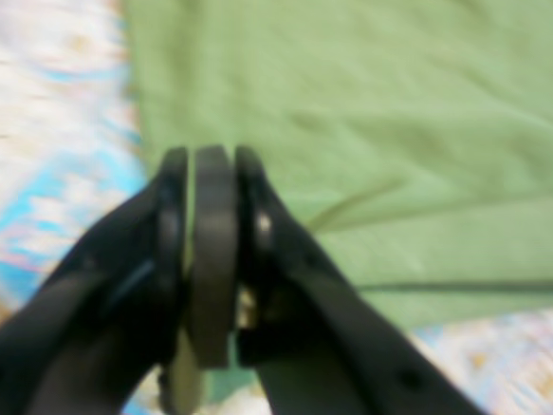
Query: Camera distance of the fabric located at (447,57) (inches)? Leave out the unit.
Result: 13
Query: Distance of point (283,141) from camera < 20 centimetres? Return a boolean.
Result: false
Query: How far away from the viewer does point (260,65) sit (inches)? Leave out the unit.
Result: 12
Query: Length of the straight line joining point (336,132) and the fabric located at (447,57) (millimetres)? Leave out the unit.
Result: 84
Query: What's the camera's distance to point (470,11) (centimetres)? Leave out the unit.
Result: 33
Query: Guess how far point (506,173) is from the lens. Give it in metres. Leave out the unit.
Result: 0.32
